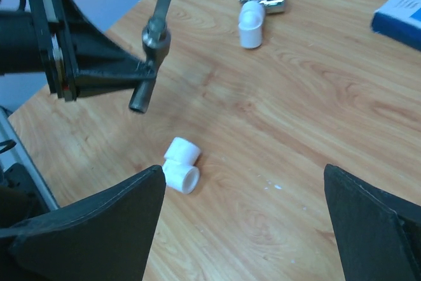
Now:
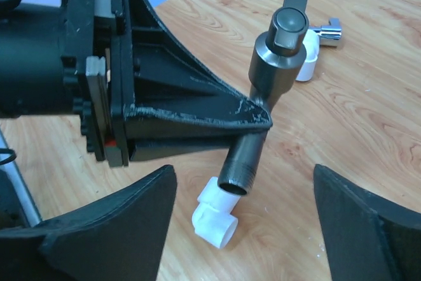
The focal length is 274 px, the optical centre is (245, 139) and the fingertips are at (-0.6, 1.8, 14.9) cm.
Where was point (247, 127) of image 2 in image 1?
[141, 78]
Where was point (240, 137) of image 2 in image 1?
[139, 83]
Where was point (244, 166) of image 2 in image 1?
[141, 97]
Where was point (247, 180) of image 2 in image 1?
[143, 104]
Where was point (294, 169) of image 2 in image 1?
[246, 123]
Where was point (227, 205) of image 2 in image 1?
[187, 158]
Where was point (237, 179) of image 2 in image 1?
[137, 104]
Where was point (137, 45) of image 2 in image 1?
[73, 32]
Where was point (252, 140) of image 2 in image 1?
[146, 84]
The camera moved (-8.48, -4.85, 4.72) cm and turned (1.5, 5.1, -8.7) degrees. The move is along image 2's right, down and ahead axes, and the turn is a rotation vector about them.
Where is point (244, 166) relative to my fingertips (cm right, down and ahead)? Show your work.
In image 1: (141, 97)
Lens distortion: small
Corrected for the turn = (141, 97) rotated by (-1.5, -5.1, 8.7) degrees = (120, 85)
Disparity in x = 120 - 244 = -124 px
Pixels from centre = 120 - 245 = -125 px
Depth = (focal length * move right - pixels from centre * move ahead) / disparity = (274 * (-8.48) - (-125) * 4.72) / (-124) = (-2323.52 - (-590)) / (-124) = -1733.52 / (-124) = 14.0 cm
Right of the camera = (x - centre x) * depth / focal length = (244 - 245) * 14.0 / 274 = -0.1 cm
Down from the camera = (y - centre y) * depth / focal length = (166 - 139) * 14.0 / 274 = 1.4 cm
Offset = (right, down, depth) - fingertips = (-0.1, 1.4, 14.0) - (-0.6, 1.8, 14.9) = (0.5, -0.4, -0.9) cm
Is that point where the fingertips would close? yes
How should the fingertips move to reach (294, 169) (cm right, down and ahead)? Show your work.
In image 1: (246, 123)
Lens distortion: small
Corrected for the turn = (246, 123) rotated by (-1.5, -5.1, 8.7) degrees = (224, 129)
Disparity in x = 224 - 294 = -70 px
Pixels from centre = 224 - 245 = -21 px
Depth = (focal length * move right - pixels from centre * move ahead) / disparity = (274 * (-8.48) - (-21) * 4.72) / (-70) = (-2323.52 - (-99.12)) / (-70) = -2224.4 / (-70) = 31.8 cm
Right of the camera = (x - centre x) * depth / focal length = (294 - 245) * 31.8 / 274 = 5.7 cm
Down from the camera = (y - centre y) * depth / focal length = (169 - 139) * 31.8 / 274 = 3.5 cm
Offset = (right, down, depth) - fingertips = (5.7, 3.5, 31.8) - (-0.6, 1.8, 14.9) = (6.3, 1.7, 16.9) cm
Is that point where the fingertips would close? no
